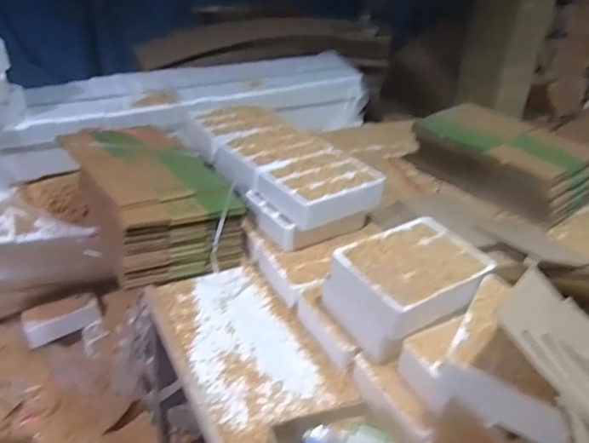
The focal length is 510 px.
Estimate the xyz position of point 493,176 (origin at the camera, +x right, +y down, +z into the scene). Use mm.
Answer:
(523, -118, 1338)

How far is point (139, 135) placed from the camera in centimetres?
141.4

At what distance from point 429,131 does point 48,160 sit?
1125mm

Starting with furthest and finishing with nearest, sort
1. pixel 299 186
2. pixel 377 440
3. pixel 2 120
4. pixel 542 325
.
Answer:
pixel 2 120, pixel 299 186, pixel 377 440, pixel 542 325

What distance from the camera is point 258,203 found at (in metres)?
1.195

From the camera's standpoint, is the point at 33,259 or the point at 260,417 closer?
the point at 260,417

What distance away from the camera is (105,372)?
66.23 inches

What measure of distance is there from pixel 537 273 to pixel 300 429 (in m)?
0.435

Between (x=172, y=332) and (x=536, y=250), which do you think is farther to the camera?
(x=536, y=250)

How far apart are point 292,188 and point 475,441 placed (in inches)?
30.78

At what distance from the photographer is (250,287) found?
114.6cm

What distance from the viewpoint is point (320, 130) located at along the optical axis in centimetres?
181.8

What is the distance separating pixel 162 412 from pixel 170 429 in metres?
0.104

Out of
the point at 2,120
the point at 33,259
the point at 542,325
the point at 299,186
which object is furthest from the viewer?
the point at 33,259

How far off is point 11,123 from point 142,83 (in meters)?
0.445

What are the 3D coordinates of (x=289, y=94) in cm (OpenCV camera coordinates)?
(-1.6, -42.5, 170.9)

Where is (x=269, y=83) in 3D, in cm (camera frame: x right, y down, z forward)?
(-8.6, -46.9, 173.4)

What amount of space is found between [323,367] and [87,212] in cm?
91.4

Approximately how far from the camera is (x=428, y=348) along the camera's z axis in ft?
2.752

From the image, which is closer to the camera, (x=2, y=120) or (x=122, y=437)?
(x=2, y=120)

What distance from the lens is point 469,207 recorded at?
1381 mm

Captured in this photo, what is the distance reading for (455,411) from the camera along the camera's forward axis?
39.2cm

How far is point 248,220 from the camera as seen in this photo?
4.018ft
